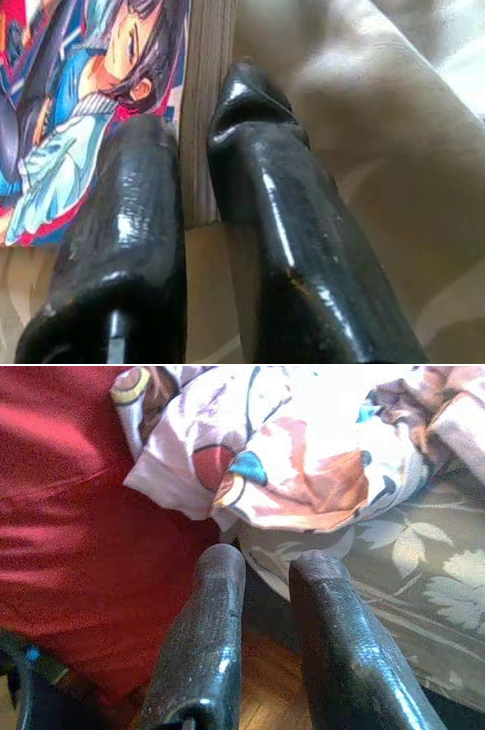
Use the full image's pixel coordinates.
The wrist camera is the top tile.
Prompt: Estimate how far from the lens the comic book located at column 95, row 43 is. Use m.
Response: 0.146 m.

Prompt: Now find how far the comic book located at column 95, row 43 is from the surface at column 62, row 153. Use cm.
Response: 3.8 cm.

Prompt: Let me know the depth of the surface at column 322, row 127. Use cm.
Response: 12.6 cm.

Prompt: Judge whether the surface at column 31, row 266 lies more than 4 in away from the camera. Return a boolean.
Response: True

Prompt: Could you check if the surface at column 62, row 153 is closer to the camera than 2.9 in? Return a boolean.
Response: False

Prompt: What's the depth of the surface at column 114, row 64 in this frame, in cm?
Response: 13.2 cm.

